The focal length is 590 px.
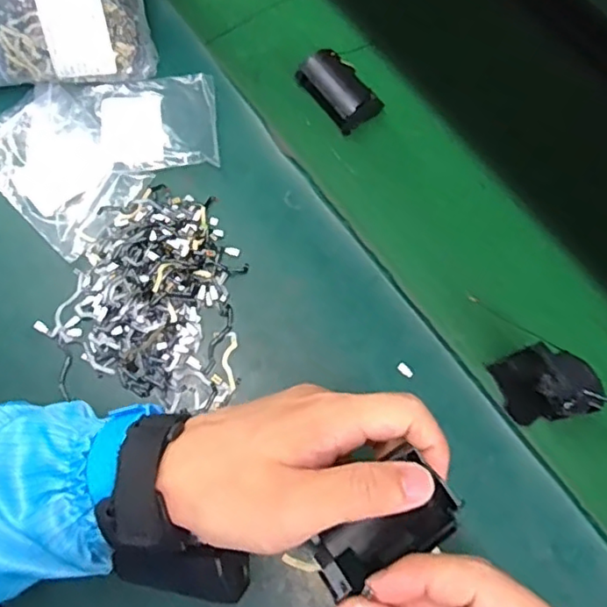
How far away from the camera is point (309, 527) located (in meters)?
0.272

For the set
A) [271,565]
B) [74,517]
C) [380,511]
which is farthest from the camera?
[271,565]

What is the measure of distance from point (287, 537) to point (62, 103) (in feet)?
1.265

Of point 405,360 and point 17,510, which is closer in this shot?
point 17,510

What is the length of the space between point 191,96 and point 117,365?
0.233 meters

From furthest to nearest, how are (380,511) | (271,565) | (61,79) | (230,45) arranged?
(230,45) → (61,79) → (271,565) → (380,511)

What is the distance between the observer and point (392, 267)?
1.531 ft

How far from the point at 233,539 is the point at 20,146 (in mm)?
357

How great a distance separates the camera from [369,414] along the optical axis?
11.77 inches

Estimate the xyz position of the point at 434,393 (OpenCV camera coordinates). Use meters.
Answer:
(0.091, 0.060, 0.443)

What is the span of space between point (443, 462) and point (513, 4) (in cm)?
47.9

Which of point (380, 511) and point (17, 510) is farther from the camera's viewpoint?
point (17, 510)

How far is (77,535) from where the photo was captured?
30.4cm

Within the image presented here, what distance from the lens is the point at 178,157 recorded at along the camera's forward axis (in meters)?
0.454

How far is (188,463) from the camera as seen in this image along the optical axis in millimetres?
282

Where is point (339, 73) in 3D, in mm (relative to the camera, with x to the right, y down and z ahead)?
(29, -193, 471)

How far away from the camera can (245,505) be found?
27.3 centimetres

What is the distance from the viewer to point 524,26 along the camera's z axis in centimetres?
57.1

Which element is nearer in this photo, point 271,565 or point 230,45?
point 271,565

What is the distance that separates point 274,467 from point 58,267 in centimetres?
25.7

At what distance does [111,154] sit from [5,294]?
0.450ft

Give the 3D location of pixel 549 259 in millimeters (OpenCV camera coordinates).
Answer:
(197, -40, 496)

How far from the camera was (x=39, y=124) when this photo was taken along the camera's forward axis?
0.458 m
